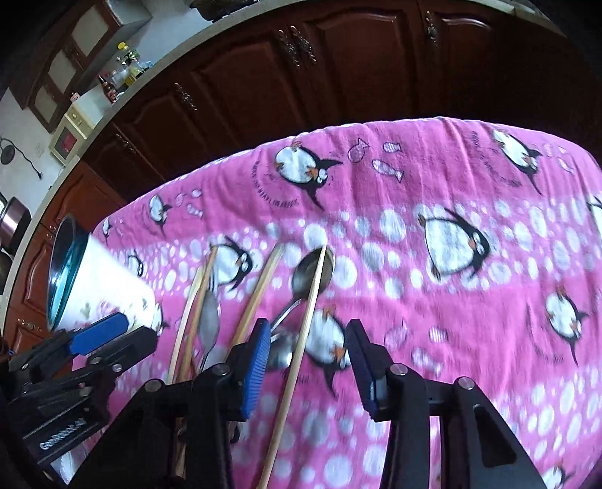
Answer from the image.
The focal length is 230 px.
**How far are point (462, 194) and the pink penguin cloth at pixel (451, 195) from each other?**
1.0cm

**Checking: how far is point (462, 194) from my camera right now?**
13.8cm

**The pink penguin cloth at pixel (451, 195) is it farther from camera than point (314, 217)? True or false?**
false

